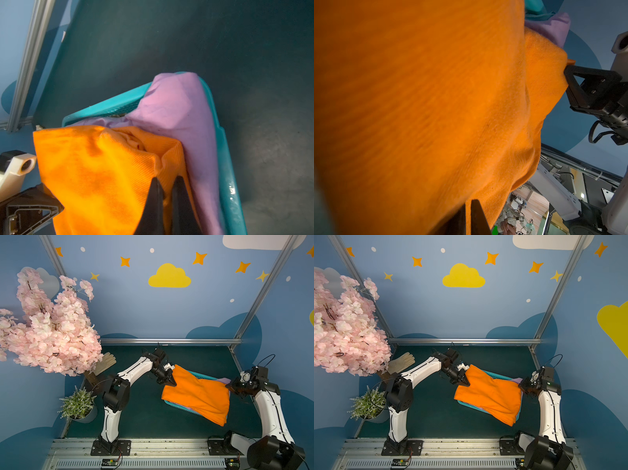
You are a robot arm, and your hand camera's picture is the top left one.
The folded lilac cloth pants @ (177, 106) lies at roughly 12 centimetres from the camera.
Measured against the claw, the folded lilac cloth pants @ (177, 106) lies right.
